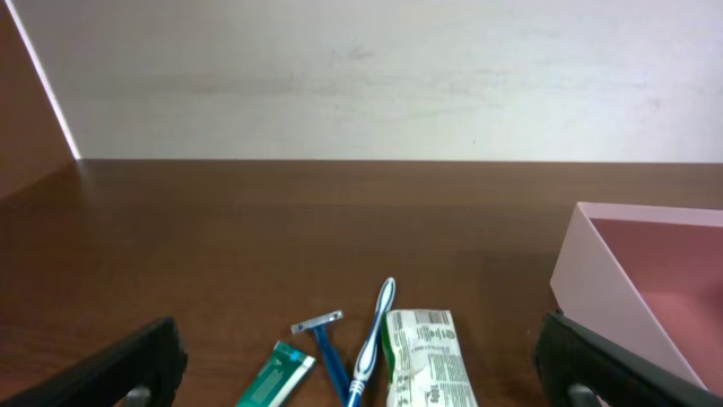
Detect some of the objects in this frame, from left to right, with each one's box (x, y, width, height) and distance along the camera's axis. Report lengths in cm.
1. green toothpaste tube: [236, 341, 79, 66], 27.3 cm
2. blue razor: [291, 311, 59, 95], 27.9 cm
3. blue toothbrush: [347, 277, 48, 130], 27.2 cm
4. white soap package: [382, 310, 96, 97], 25.9 cm
5. pink box: [551, 202, 172, 194], 33.8 cm

